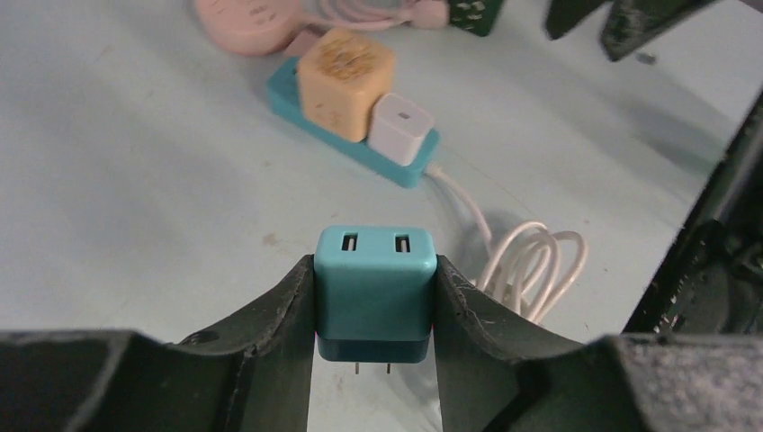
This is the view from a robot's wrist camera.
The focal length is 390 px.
(1) Is the gripper opening of 4 centimetres wide enough to fit around the beige cube adapter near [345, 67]? Write 1 for yes and 0 for no.
Solution: 0
(2) Would getting the teal plastic power strip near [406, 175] to the teal plug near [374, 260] involve moving it closer to the camera or farther from the camera?
Solution: closer
(3) If the beige cube adapter were pushed to the teal plug, would it move closer to the viewer or farther from the viewer?
Solution: closer
(4) Ignoring horizontal offset, is the teal plastic power strip down or up from the beige cube adapter in the frame?
Solution: down
(5) The teal plastic power strip remains still. In the picture, must the teal plug travel down or up to get to it?
Solution: up
